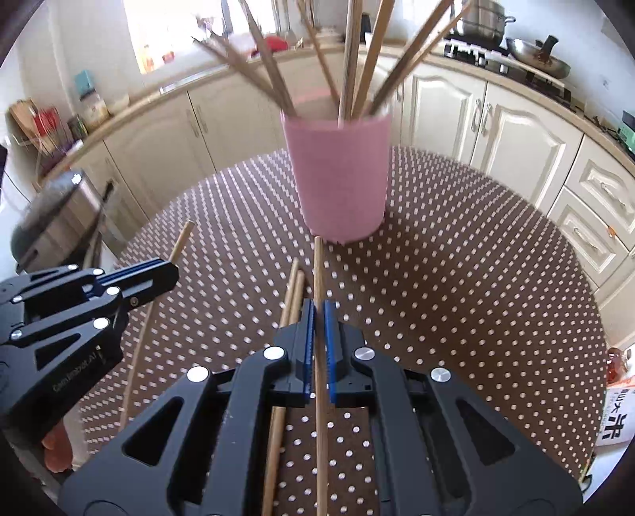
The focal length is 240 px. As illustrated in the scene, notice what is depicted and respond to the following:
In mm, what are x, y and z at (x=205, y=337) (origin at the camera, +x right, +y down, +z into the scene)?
(-89, 73, 168)

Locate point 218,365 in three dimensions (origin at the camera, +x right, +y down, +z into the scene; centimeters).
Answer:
(-7.4, 8.8, 15.3)

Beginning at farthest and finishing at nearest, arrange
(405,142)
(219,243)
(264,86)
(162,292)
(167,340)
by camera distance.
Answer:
1. (405,142)
2. (219,243)
3. (167,340)
4. (264,86)
5. (162,292)

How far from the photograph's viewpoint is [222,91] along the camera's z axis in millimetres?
862

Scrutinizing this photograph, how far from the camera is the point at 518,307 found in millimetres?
149

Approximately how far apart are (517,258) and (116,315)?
0.985 feet

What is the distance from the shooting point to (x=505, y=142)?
0.659 meters

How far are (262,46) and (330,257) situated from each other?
0.561 feet

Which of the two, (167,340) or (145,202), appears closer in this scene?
(167,340)

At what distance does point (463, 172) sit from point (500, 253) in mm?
133

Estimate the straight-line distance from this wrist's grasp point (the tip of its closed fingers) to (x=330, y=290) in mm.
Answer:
58

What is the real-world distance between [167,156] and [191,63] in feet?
2.444

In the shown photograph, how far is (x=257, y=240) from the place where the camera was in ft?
0.748

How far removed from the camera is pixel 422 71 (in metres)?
0.782

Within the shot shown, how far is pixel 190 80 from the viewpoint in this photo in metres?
0.768

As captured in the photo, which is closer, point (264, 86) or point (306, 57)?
point (264, 86)

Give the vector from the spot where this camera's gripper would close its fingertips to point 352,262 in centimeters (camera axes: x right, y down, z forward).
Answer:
(2.6, -2.2, 7.1)

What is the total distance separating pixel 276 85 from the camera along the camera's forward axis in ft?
0.465

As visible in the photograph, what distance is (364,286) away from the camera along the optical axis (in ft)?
0.610

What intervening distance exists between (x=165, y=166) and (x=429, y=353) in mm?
1180

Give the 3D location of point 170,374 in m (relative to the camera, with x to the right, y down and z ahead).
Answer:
(-0.118, 0.104, 0.148)

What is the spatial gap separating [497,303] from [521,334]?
36 mm

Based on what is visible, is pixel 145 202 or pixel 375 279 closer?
pixel 375 279

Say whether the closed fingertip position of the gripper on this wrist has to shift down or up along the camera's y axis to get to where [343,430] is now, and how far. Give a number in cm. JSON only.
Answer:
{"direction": "down", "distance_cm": 7.8}

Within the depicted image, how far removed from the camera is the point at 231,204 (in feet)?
0.884

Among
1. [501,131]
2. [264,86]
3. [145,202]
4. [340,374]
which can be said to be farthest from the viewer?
[145,202]

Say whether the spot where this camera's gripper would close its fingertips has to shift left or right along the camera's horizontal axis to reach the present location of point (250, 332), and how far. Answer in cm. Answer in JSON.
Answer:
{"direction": "left", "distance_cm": 5.2}
